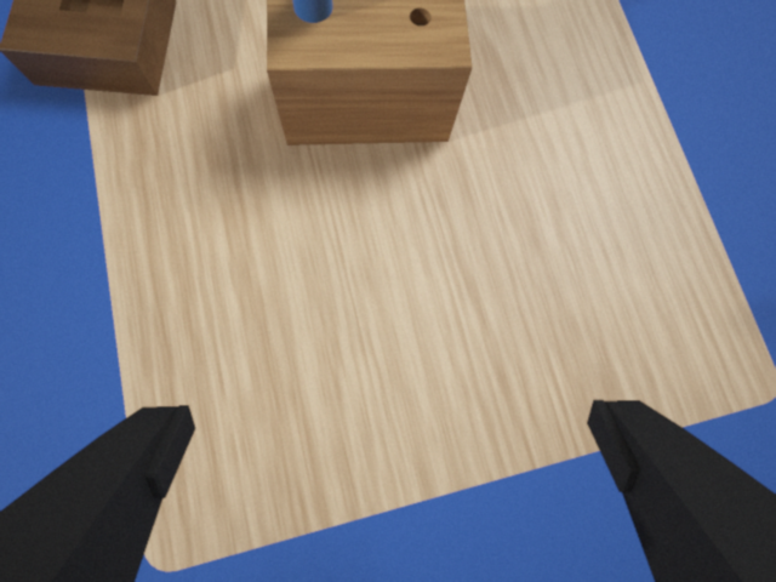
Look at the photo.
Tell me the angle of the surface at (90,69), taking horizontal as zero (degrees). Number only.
90

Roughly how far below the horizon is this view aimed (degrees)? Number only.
76

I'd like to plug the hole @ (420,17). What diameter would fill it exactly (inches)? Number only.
0.4

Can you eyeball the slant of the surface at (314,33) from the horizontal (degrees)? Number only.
0

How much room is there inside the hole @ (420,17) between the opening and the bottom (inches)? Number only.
0.3

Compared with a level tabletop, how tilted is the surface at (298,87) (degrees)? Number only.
90

